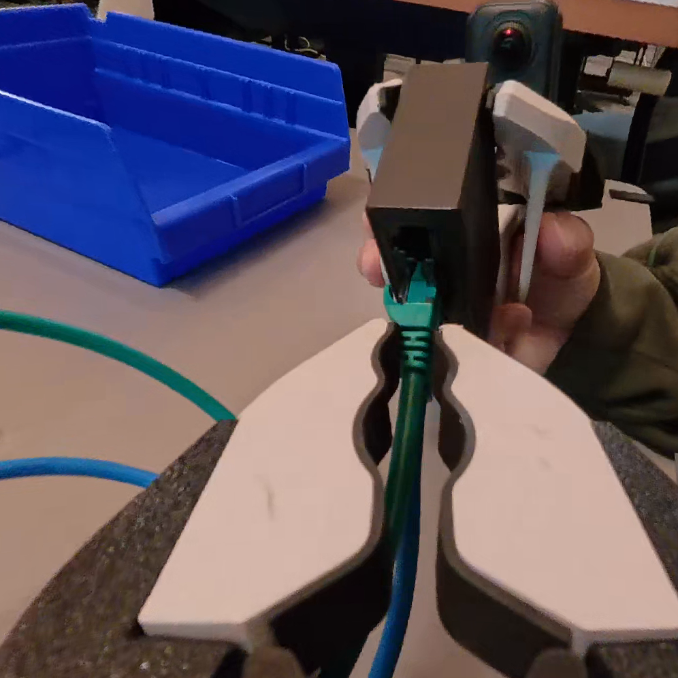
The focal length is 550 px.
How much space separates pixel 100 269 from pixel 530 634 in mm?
382

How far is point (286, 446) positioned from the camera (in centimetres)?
8.9

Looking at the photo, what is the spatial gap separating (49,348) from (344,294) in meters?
0.171

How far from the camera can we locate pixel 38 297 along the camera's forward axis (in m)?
0.364

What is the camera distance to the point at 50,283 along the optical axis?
377mm

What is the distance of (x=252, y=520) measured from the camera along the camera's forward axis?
0.076 meters

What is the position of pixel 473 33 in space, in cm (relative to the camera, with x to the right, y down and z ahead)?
(6.6, -14.3, 26.3)

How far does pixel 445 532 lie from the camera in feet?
0.235

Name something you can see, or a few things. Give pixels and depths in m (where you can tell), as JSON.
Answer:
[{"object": "blue bin", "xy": [84, 137], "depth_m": 0.317}, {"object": "black switch", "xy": [437, 158], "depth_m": 0.133}, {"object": "green ethernet cord", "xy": [405, 433]}]

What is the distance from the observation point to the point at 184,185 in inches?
19.74

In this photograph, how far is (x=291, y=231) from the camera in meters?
0.445

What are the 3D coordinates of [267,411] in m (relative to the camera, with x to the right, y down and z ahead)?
(-0.011, 0.013, 0.098)

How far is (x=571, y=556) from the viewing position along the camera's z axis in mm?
65
